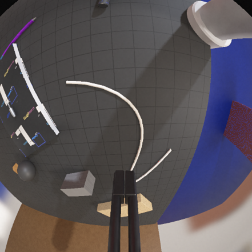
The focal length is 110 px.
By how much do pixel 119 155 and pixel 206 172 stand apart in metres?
1.980

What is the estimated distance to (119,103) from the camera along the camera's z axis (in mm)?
156

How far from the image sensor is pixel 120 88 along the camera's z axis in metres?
0.147

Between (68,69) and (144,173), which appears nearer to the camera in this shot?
(68,69)

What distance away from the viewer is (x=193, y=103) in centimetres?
15.5

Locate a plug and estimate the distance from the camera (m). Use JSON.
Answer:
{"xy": [12, 111], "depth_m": 0.128}

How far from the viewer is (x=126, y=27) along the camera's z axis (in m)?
0.107

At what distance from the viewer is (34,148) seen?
173mm

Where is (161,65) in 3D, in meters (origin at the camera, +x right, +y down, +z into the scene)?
(0.049, -0.086, 0.133)

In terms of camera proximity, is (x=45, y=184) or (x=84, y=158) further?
(x=45, y=184)

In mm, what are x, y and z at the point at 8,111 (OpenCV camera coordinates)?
(-247, -41, 133)

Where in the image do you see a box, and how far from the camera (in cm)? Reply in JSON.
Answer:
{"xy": [141, 204], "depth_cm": 23.9}

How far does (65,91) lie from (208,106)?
126.2 cm

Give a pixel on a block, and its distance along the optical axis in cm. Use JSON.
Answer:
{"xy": [78, 184], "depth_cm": 18.2}

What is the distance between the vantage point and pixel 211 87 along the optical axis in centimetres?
84.1

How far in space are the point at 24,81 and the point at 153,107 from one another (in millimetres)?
220

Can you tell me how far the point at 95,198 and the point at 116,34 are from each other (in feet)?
1.269

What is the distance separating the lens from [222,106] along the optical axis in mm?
915

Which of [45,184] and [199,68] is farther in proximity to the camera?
[45,184]

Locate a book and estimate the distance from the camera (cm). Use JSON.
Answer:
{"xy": [23, 102], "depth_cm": 13.1}

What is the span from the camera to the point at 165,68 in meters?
0.134
